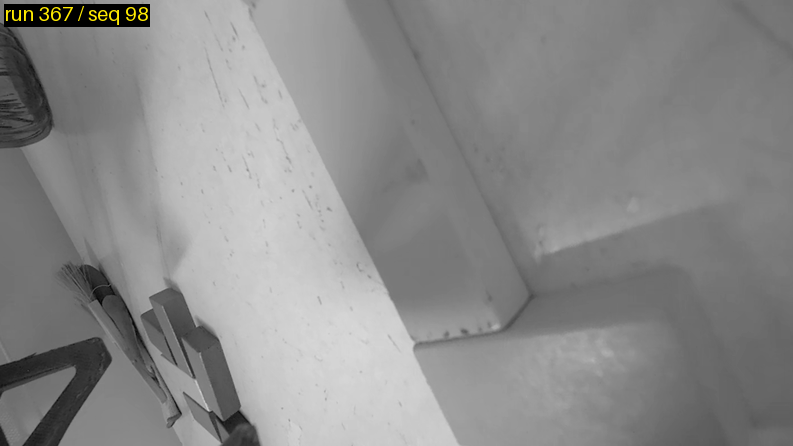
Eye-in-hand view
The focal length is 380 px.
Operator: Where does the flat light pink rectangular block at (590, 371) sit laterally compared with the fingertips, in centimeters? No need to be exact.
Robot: right: 3 centimeters
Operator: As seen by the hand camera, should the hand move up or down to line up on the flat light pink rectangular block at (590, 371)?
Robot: up
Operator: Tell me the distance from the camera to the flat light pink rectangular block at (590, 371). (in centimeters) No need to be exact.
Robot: 7 centimeters
